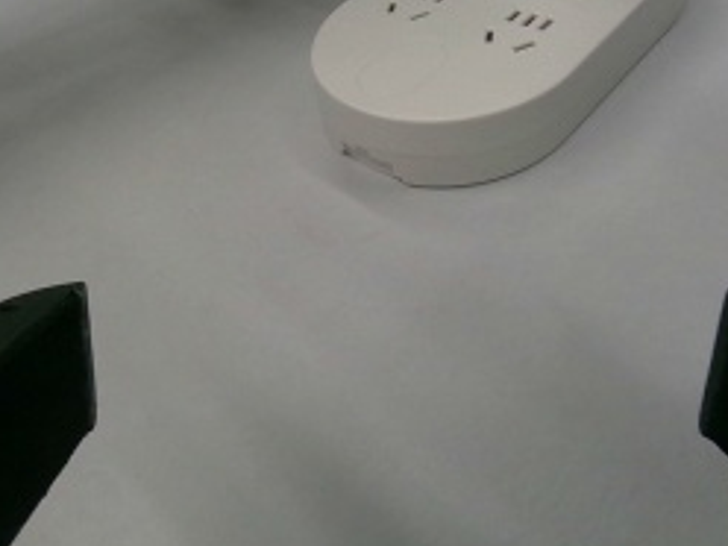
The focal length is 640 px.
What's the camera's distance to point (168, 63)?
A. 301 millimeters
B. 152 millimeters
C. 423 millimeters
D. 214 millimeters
A
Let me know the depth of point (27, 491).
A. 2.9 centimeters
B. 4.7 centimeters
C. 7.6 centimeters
C
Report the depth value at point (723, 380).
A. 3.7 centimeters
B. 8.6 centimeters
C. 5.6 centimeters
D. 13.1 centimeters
B
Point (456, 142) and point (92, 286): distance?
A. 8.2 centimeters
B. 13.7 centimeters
B
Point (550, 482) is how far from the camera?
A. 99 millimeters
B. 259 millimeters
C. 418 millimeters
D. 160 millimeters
D
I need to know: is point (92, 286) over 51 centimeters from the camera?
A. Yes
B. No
B
